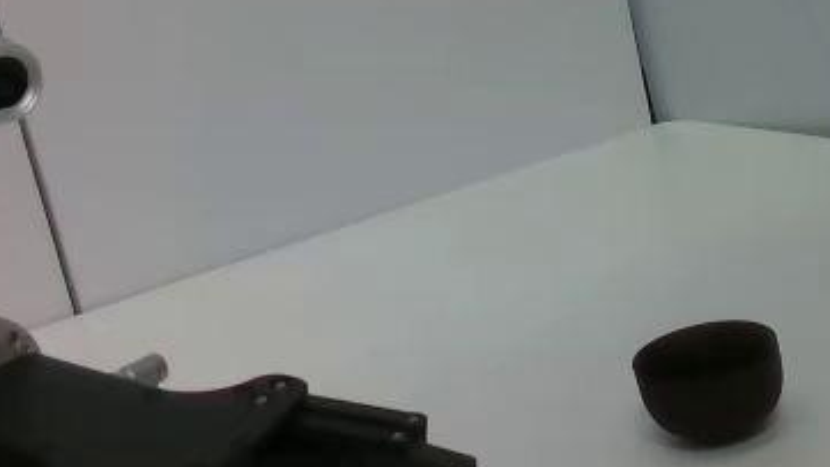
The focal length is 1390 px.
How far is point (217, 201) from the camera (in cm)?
85.0
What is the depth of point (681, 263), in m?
0.681
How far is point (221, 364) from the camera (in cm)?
66.5
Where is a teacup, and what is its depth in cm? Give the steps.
Location: (711, 378)
Opposite edges: (643, 402), (781, 367)
Size in pixels = √((781 − 643)² + (402 − 367)²) = 142 px
Real size ≈ 4.9 cm
Distance = focal length × real size / size in pixels = 1390 × 4.9 / 142 = 48.0 cm
